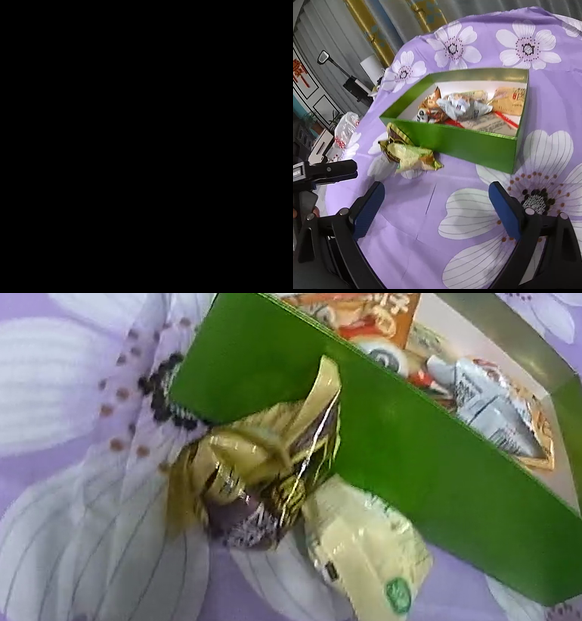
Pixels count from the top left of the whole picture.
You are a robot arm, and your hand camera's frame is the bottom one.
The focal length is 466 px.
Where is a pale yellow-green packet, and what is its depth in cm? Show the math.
Pixel: (372, 563)
Endpoints: (323, 487), (410, 610)
Size in pixels = sqrt((410 - 323)**2 + (610 - 487)**2) = 151 px
Actual size ~ 5.7 cm
Depth = focal length * actual size / size in pixels = 466 * 5.7 / 151 = 17.6 cm
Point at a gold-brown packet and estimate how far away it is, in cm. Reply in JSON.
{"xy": [260, 473], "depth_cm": 15.6}
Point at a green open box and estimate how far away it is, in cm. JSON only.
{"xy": [403, 450], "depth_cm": 19.2}
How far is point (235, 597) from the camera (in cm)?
18.3
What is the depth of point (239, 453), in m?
0.153
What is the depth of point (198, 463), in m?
0.153
